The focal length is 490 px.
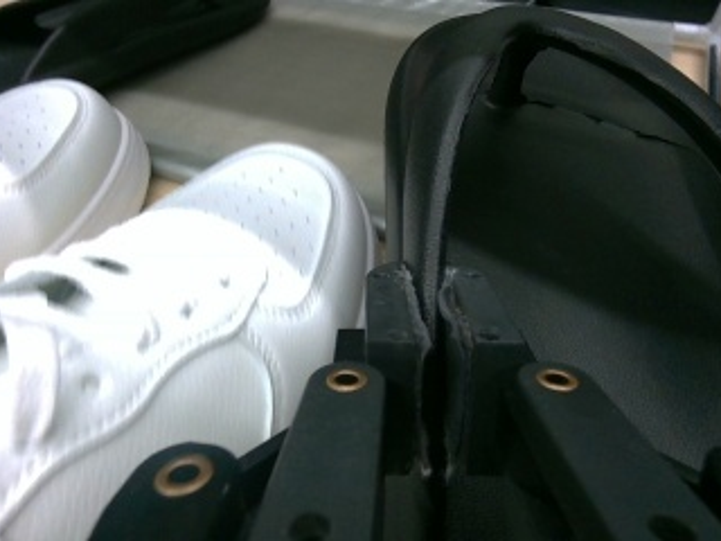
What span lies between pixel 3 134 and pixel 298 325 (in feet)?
0.552

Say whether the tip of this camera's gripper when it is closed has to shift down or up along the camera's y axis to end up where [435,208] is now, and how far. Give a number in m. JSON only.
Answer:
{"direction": "up", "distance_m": 0.022}

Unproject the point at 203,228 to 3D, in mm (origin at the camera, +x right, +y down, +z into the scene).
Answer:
(-51, -14, 162)

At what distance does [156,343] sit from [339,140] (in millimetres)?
201

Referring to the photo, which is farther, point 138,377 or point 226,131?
point 226,131

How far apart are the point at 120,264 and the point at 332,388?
0.096 meters

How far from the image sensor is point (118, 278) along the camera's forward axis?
133 mm

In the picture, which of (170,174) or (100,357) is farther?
(170,174)

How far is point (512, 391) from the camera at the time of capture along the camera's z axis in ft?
0.226

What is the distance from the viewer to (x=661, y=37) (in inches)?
13.80

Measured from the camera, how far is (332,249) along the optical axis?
0.176 m

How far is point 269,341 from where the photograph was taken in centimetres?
14.5

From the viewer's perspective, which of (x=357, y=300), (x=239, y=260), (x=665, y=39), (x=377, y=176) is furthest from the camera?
(x=665, y=39)

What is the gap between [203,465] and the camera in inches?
2.29

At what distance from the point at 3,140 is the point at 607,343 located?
252mm

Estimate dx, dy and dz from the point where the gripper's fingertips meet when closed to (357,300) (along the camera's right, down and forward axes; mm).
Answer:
(-14, 3, 68)

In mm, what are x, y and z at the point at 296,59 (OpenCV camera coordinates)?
(-47, -154, 358)

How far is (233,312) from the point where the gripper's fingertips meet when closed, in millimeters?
57

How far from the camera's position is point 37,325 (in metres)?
0.101

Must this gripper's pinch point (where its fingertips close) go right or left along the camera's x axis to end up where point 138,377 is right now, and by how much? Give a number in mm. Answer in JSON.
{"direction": "left", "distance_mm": 64}

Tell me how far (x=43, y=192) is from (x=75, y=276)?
0.107 metres

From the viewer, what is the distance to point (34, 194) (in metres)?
0.207

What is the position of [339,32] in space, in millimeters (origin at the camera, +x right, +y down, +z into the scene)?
(-16, -186, 382)

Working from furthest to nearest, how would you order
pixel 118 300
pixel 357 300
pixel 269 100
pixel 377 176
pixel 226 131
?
pixel 269 100
pixel 226 131
pixel 377 176
pixel 357 300
pixel 118 300

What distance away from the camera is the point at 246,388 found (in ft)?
0.442

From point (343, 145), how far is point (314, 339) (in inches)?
6.49
